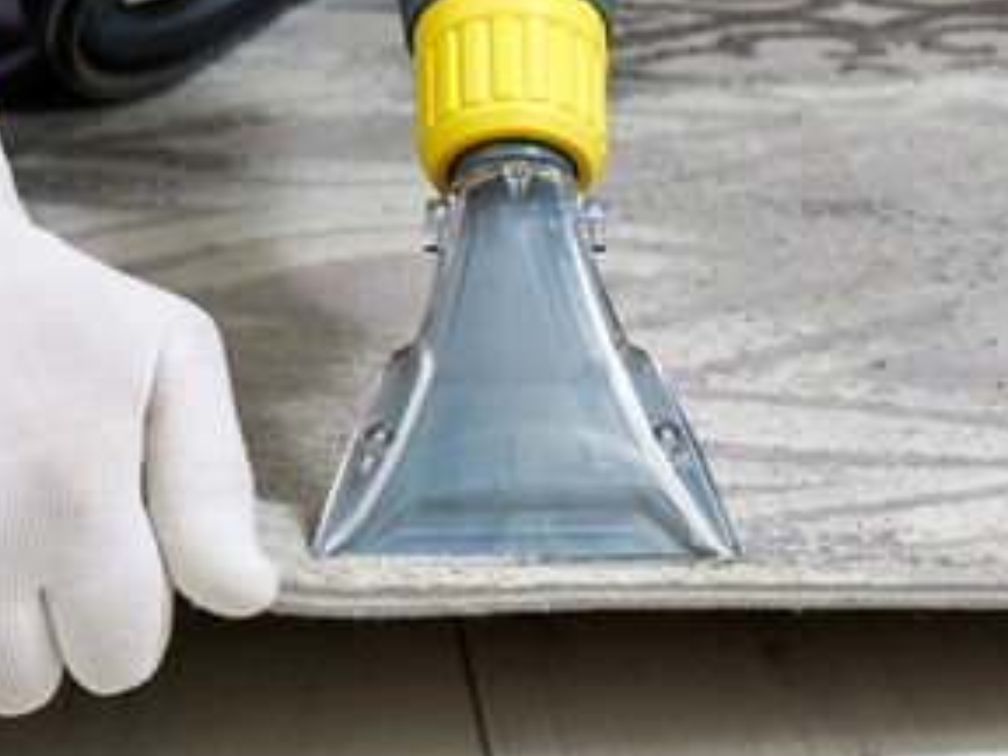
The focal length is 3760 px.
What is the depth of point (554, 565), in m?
1.020
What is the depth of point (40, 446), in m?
0.957
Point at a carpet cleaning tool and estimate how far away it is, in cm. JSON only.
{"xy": [516, 215], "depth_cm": 103.3}
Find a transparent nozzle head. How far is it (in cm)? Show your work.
Pixel: (523, 400)
Endpoints: (498, 148), (537, 558)
Apparent size = √((537 − 498)² + (558 − 148)²) = 412 px
Real size ≈ 11.2 cm
Distance from the camera = focal length × real size / apparent size = 3760 × 11.2 / 412 = 102.2 cm
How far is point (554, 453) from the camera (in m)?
1.024
